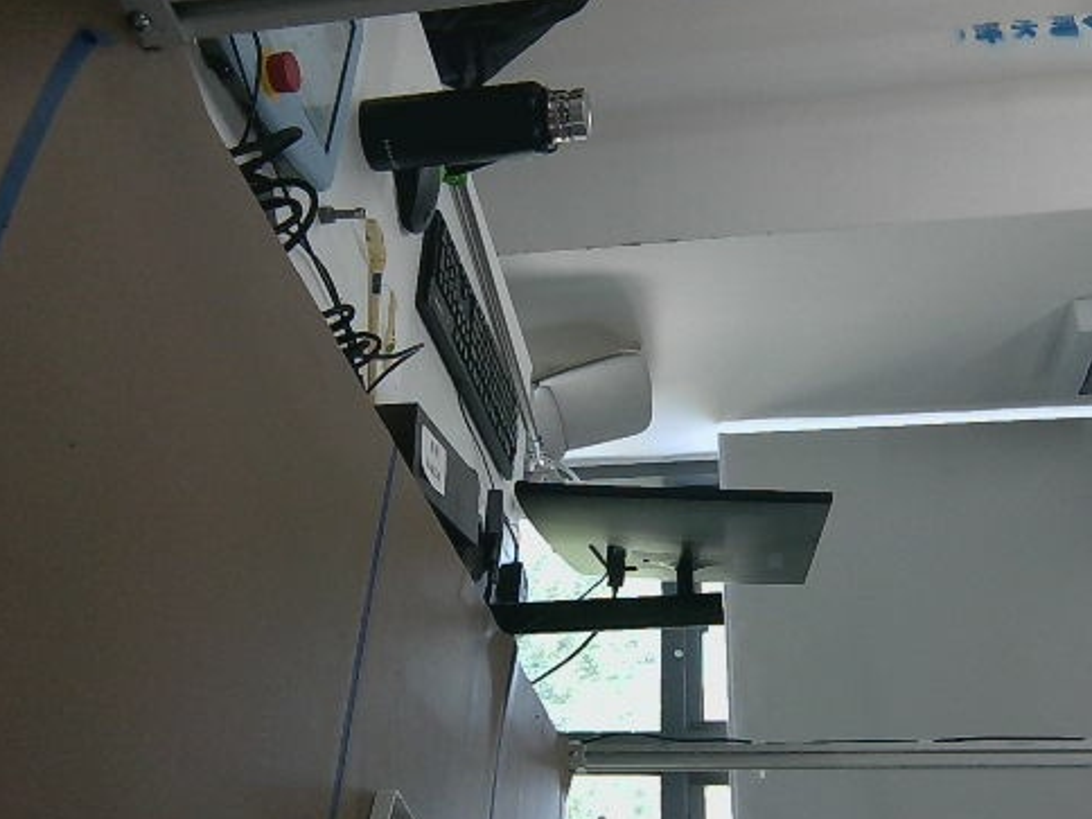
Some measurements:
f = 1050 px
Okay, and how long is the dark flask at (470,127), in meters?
0.225 meters
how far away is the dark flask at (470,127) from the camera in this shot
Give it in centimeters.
103.2 centimeters
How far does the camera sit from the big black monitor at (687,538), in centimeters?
117.1 centimeters
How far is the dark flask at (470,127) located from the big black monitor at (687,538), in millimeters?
486 millimeters
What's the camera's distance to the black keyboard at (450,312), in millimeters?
1274 millimeters
